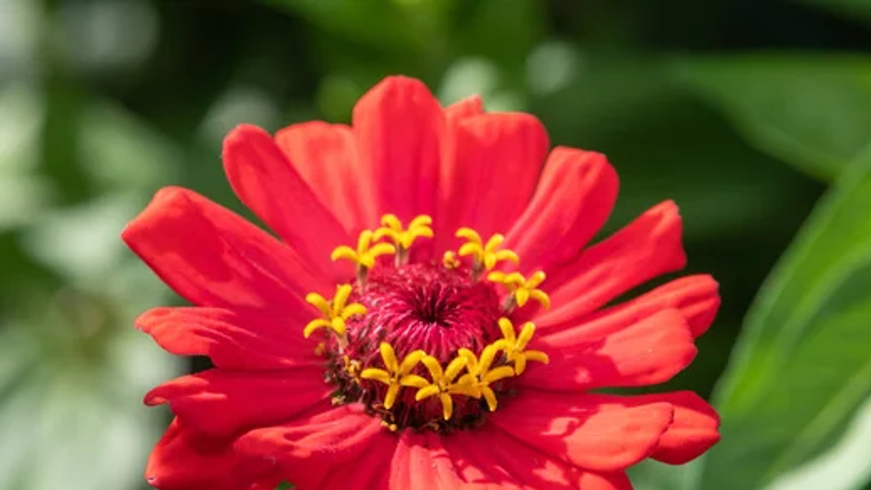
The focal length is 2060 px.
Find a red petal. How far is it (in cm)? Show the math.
Pixel: (218, 256)
Edge pixels: (137, 218), (310, 307)
Size in pixels = sqrt((310 - 137)^2 + (307 - 218)^2) = 195 px
True size ≈ 2.0 cm
Depth = focal length * true size / size in pixels = 2060 * 2.0 / 195 = 21.1 cm
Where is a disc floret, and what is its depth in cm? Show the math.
Pixel: (425, 329)
Edge pixels: (307, 337), (546, 305)
Size in pixels = sqrt((546 - 307)^2 + (337 - 305)^2) = 241 px
True size ≈ 2.6 cm
Depth = focal length * true size / size in pixels = 2060 * 2.6 / 241 = 22.2 cm
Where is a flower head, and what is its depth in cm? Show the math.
Pixel: (422, 335)
Edge pixels: (128, 245), (715, 416)
Size in pixels = sqrt((715 - 128)^2 + (416 - 245)^2) = 611 px
True size ≈ 6.5 cm
Depth = focal length * true size / size in pixels = 2060 * 6.5 / 611 = 21.9 cm
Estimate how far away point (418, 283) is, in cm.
22.8
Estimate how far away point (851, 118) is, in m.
0.30
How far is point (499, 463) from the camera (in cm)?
21.0
